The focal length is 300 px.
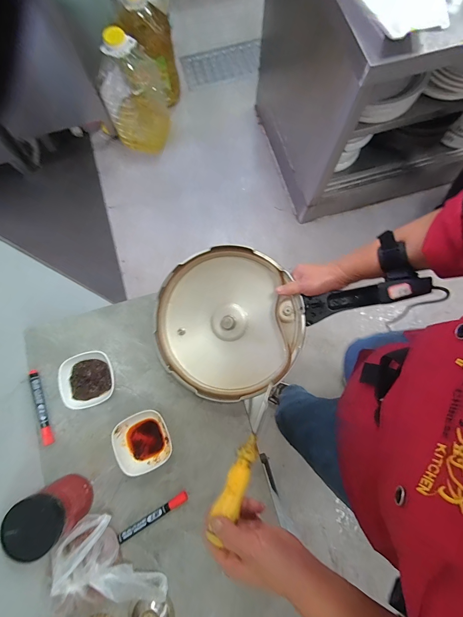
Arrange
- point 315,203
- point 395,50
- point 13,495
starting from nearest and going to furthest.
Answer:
1. point 13,495
2. point 395,50
3. point 315,203

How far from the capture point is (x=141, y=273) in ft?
4.646

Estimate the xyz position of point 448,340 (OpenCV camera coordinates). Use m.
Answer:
(0.200, 0.030, 0.273)

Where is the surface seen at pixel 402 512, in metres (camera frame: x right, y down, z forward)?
(0.129, 0.154, 0.224)

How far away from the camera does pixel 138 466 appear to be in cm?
53.5

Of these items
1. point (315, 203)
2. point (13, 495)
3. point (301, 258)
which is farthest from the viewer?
point (301, 258)

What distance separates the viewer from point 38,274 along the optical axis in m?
0.760

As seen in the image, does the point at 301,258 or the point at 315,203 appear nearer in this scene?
the point at 315,203

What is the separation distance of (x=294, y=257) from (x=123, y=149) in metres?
1.069

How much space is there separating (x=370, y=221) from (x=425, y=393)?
1488 mm

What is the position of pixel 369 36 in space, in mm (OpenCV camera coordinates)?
(328, -648, 707)

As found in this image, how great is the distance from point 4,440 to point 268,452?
0.958 m

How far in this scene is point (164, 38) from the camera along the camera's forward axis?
140.7 centimetres

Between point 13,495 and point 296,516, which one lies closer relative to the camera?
point 13,495

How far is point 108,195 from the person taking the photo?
152.9cm

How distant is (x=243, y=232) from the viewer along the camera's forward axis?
4.943ft

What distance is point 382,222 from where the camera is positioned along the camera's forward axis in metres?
1.563

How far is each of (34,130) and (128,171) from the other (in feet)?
1.501

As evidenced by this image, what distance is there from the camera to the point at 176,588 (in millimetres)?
511

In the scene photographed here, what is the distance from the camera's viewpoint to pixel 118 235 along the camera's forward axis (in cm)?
147.5

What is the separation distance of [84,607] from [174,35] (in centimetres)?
266.1

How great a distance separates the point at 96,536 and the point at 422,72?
1.252 metres

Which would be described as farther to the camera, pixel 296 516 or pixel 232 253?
pixel 296 516
